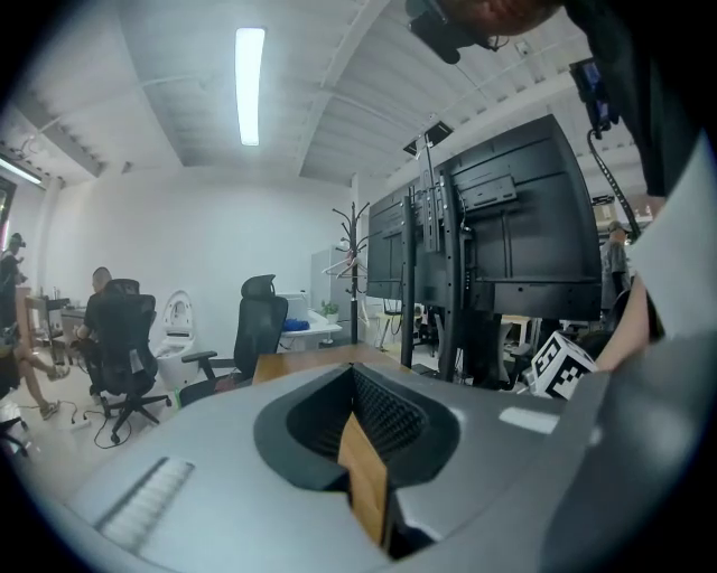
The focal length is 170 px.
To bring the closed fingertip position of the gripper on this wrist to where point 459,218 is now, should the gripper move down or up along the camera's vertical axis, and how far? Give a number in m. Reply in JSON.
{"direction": "up", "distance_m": 0.273}

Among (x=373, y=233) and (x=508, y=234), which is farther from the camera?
(x=373, y=233)

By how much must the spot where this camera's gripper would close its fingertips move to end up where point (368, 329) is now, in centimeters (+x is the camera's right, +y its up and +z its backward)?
(16.4, -59.8, -219.4)

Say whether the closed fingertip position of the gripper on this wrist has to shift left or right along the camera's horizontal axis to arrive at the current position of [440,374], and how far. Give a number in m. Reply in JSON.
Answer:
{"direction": "right", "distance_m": 0.289}

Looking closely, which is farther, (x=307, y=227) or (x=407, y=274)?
(x=307, y=227)

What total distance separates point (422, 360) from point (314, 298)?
67.07 inches

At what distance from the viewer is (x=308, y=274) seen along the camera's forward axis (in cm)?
222.3

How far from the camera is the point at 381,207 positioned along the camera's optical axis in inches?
42.01

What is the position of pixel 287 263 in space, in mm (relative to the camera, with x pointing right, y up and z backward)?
(-887, 255, -2096)

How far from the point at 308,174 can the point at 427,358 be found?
3249 mm

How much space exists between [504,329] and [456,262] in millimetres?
620

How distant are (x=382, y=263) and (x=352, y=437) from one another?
877mm

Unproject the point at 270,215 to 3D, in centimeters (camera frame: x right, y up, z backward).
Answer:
(-112.1, 89.6, -200.4)

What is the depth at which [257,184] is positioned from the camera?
1.909m

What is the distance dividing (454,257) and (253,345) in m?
1.123

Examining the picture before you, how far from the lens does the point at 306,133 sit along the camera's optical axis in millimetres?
1442

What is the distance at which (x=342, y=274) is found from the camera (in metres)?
1.118

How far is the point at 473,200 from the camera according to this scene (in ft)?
1.500

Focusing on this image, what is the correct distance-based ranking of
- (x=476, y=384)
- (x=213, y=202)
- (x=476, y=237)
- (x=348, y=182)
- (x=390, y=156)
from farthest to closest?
1. (x=348, y=182)
2. (x=390, y=156)
3. (x=213, y=202)
4. (x=476, y=384)
5. (x=476, y=237)

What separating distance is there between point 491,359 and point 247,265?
2.458 metres

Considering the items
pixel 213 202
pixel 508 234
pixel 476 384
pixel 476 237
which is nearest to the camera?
pixel 508 234

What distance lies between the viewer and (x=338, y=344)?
159.8 cm

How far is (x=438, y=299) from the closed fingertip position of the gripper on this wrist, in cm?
61.3

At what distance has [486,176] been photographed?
40.7 centimetres

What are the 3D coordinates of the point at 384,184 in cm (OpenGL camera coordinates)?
(50.7, 173.0, -267.3)

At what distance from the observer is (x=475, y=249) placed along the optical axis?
1.735 ft

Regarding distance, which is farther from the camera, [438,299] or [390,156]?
[390,156]
